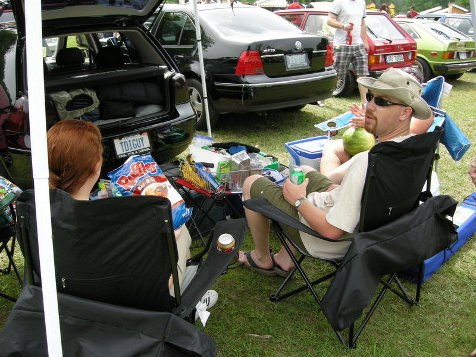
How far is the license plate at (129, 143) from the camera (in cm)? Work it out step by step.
Edges: (114, 149), (149, 141)
Actual size ≈ 28.4 cm
Size in the image = √((149 − 114)² + (149 − 141)²) = 36 px
Focal length ≈ 490 px
Distance = focal length × actual size / size in the image = 490 × 28.4 / 36 = 386.6 cm
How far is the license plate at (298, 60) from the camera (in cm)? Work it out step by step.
Edges: (285, 62), (308, 60)
Actual size ≈ 26.1 cm
Size in the image = √((308 − 285)² + (62 − 60)²) = 23 px
Distance = focal length × actual size / size in the image = 490 × 26.1 / 23 = 556.0 cm
